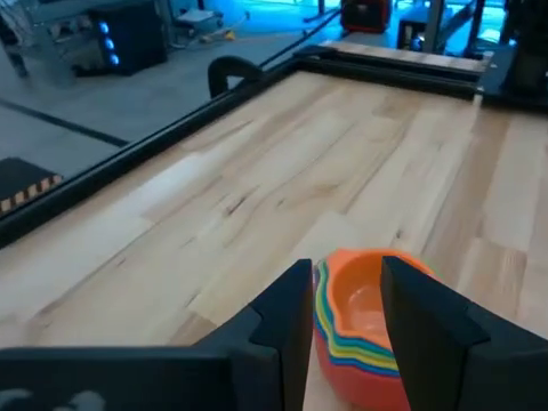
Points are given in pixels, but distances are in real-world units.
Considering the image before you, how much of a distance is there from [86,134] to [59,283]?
8.489 feet

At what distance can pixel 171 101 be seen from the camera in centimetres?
295.5

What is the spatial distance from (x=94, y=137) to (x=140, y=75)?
116.6 centimetres

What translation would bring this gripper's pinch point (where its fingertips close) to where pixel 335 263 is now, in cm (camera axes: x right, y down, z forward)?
(1.4, 1.3, 10.5)

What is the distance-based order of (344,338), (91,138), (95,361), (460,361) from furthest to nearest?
(91,138), (344,338), (460,361), (95,361)

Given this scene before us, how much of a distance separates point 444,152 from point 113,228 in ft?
1.202

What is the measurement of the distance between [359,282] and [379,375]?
0.053 metres

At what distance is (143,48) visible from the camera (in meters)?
3.509

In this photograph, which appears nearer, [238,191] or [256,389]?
[256,389]

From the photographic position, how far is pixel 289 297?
0.254 ft

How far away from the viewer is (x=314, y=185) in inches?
15.39

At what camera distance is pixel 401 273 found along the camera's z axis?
0.291 ft

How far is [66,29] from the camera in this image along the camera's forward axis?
346.7 centimetres

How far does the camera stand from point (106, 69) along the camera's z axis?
3.542m

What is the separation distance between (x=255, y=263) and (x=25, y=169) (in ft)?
8.022

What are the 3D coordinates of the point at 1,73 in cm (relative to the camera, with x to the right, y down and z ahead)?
(-254.4, -124.0, 374.4)

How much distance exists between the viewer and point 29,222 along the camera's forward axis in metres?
0.368

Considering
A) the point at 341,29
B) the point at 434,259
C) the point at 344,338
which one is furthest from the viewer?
the point at 341,29

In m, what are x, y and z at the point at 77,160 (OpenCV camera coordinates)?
(-1.166, -0.269, 2.328)

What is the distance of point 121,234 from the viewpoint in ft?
1.170

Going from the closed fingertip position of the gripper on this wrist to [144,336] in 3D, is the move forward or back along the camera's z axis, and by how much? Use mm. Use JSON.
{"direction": "forward", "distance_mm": 160}

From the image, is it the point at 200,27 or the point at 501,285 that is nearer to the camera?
the point at 501,285

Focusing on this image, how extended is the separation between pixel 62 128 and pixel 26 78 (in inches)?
54.12

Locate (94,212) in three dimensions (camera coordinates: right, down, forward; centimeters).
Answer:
(-17.7, 0.7, 38.6)

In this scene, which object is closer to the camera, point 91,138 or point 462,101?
point 462,101

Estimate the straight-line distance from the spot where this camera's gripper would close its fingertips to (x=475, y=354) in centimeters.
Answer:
5.5

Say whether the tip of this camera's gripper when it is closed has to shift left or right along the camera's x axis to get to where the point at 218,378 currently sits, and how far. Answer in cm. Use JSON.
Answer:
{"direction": "left", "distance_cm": 2.7}
